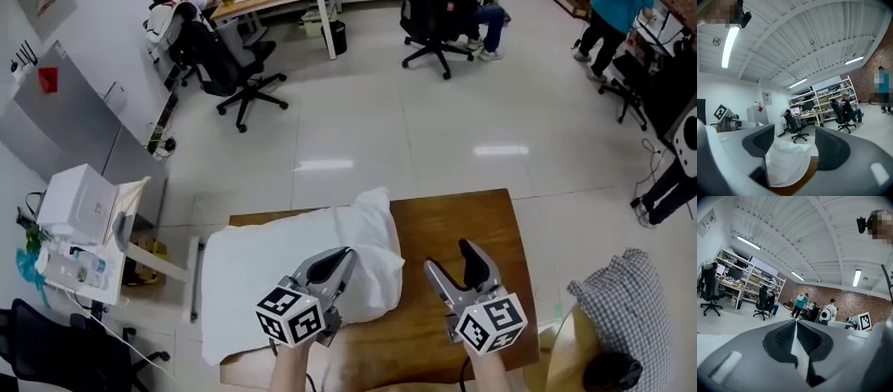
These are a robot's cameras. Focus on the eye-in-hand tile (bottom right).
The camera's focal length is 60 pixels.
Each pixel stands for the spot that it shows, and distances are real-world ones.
| the point at column 750, row 274 ↔ the point at column 800, row 300 distance | 8 ft |
| camera-to-point at column 806, row 299 distance | 8 ft |
| direct distance the point at column 755, row 320–the point at column 746, row 324 | 1 ft |
| true distance the point at column 764, row 303 to the point at column 806, row 299 | 6 ft |
| the point at column 746, row 324 z-depth | 3 ft |
